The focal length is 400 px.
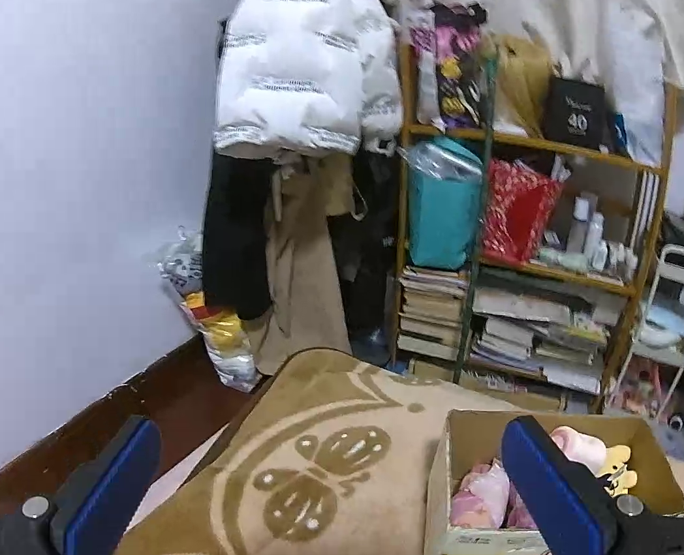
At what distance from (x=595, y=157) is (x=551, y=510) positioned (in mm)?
984

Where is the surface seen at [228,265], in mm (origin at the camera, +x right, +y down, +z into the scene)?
(-290, -34, 1010)

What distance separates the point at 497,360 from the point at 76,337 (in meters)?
1.194

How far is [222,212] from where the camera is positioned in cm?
96.9

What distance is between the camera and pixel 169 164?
1.055m

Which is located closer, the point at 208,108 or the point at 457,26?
the point at 457,26

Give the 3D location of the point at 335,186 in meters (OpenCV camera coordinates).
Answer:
(-0.016, -0.246, 1.068)

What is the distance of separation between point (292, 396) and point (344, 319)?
2.237 ft

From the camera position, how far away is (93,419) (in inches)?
37.82

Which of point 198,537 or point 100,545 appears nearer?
point 100,545

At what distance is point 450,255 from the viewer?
1023 mm

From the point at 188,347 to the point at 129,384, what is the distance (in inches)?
9.81

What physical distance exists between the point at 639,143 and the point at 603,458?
2.658 ft

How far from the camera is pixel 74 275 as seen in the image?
87.4 centimetres

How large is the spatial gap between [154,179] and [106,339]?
0.473 m

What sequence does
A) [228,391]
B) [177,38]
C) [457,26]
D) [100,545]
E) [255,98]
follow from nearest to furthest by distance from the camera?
[100,545], [255,98], [457,26], [177,38], [228,391]

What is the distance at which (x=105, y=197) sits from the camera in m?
0.911

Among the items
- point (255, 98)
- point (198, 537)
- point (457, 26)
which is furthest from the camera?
point (457, 26)

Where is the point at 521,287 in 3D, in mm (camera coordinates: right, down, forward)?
(513, 22, 1071)

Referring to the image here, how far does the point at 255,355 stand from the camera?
1184 mm

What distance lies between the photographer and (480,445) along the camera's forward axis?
379 mm

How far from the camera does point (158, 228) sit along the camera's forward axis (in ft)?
3.522
